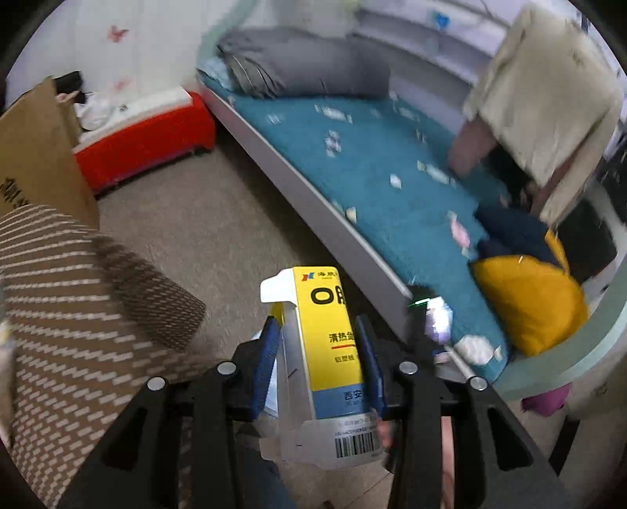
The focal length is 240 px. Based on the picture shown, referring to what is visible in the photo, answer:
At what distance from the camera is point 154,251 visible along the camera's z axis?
0.851 meters

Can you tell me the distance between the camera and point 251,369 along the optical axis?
0.256 ft

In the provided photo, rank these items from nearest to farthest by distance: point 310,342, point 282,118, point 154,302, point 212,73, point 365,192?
point 310,342 → point 154,302 → point 365,192 → point 282,118 → point 212,73

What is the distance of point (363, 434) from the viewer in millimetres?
73

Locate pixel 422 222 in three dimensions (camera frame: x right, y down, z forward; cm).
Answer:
(28.8, -10.4, 60.1)

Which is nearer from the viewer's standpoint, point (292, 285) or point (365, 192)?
point (292, 285)

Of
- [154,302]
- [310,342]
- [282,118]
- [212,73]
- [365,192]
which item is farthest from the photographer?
[212,73]

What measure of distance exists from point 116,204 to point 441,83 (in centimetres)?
200.6

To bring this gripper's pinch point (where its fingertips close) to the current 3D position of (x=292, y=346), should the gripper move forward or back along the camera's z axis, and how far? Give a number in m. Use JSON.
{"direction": "back", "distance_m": 0.033}

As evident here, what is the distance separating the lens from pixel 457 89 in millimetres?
978

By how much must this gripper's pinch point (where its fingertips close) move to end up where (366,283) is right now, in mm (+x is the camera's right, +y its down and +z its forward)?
(130, 23, 481)

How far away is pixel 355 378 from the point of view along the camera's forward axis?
8.5 centimetres

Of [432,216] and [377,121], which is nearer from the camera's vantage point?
[432,216]

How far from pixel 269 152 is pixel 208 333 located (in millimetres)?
646

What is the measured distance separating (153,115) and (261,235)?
86.5 centimetres

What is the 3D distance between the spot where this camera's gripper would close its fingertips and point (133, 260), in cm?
20.5

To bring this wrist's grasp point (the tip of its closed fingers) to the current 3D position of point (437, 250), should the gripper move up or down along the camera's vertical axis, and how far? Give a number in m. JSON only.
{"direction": "up", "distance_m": 0.062}

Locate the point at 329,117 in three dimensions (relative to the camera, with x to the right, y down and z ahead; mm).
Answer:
(55, -593, 866)

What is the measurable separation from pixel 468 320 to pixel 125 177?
1570mm

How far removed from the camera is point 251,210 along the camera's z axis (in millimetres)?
1055

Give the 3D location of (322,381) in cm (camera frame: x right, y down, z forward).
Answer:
(0.2, 4.5, 8.3)

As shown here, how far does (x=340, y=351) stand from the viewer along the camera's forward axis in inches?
3.51

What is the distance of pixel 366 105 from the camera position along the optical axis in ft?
3.482

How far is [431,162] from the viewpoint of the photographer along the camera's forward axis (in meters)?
0.830

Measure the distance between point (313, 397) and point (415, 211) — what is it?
639mm

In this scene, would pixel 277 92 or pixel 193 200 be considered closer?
pixel 277 92

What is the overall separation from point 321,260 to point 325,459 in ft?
3.031
